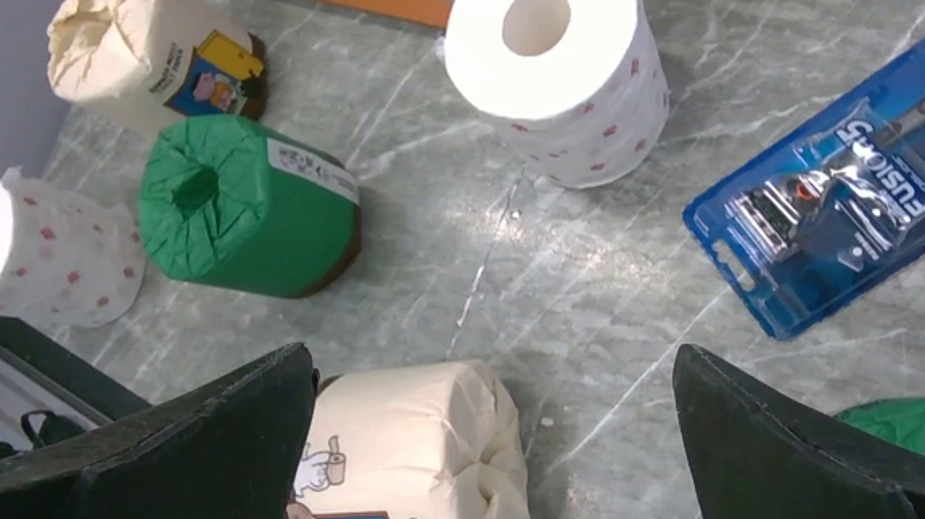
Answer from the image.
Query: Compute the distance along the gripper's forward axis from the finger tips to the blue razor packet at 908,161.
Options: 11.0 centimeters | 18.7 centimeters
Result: 18.7 centimeters
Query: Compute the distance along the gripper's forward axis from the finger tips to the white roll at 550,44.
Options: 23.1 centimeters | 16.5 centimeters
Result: 23.1 centimeters
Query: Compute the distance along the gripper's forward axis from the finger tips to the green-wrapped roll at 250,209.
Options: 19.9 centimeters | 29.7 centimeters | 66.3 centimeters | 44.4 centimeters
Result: 19.9 centimeters
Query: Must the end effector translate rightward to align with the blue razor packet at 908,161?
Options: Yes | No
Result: Yes
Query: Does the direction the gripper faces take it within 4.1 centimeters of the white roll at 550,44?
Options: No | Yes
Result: No
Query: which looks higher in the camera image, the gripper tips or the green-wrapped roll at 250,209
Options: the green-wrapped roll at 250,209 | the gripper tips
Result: the green-wrapped roll at 250,209
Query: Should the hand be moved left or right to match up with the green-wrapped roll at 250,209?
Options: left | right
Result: left
